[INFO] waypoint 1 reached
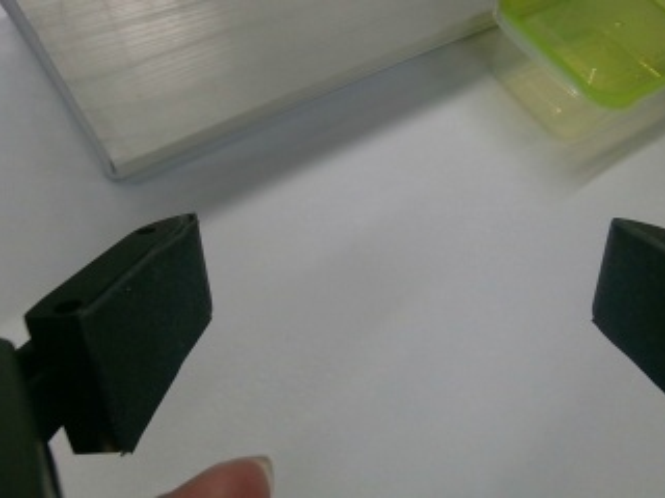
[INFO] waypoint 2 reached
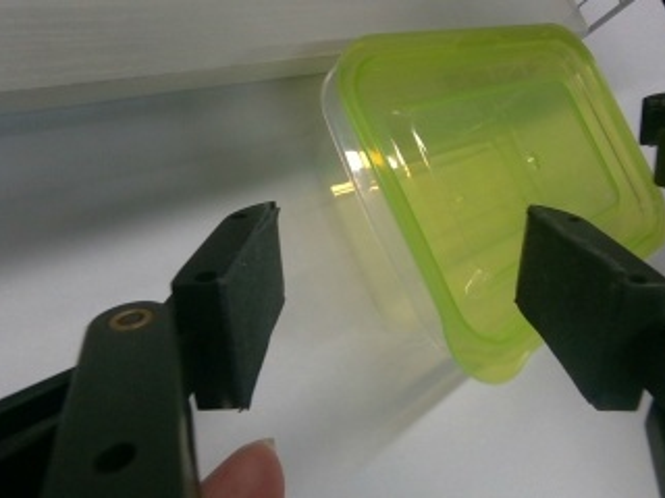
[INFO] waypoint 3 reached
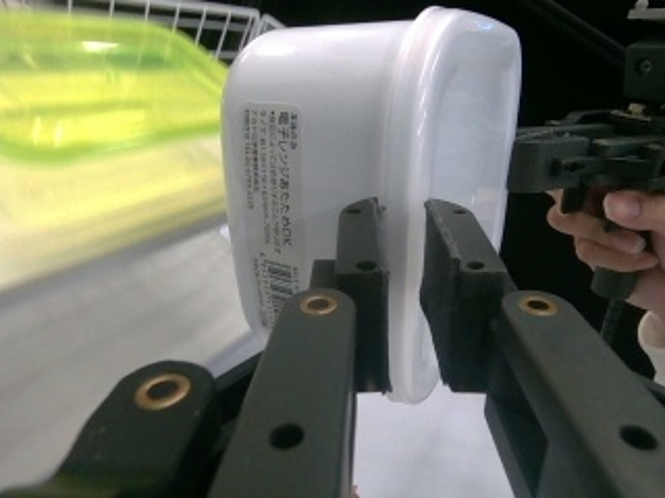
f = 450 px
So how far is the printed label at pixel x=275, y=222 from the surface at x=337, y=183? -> 3.4 cm.
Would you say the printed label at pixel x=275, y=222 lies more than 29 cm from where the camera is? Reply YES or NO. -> NO.
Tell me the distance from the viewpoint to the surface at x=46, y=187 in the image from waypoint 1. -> 24.5 cm.
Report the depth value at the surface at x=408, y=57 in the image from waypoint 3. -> 11.6 cm.
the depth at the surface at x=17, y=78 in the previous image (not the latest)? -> 13.1 cm.
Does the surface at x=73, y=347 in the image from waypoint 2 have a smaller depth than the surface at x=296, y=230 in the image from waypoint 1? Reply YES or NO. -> YES.
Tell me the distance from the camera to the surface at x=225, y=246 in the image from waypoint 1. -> 23.6 cm.
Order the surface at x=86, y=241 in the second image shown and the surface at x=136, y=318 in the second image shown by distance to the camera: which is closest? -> The surface at x=136, y=318 in the second image shown.
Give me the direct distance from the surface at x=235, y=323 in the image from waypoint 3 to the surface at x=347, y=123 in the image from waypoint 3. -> 35.4 cm.
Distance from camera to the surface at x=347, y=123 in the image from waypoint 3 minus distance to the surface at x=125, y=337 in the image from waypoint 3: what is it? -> -27.1 cm.
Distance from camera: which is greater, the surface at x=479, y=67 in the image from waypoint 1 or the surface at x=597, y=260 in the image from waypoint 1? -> The surface at x=479, y=67 in the image from waypoint 1.
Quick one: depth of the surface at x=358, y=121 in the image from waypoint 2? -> 12.9 cm.
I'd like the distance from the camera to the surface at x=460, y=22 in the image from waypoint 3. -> 12.6 cm.
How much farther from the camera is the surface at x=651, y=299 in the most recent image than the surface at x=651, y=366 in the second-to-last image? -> 19.3 cm.
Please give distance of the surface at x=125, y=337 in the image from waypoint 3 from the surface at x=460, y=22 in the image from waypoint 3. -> 37.1 cm.
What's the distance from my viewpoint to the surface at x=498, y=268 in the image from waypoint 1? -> 23.8 cm.
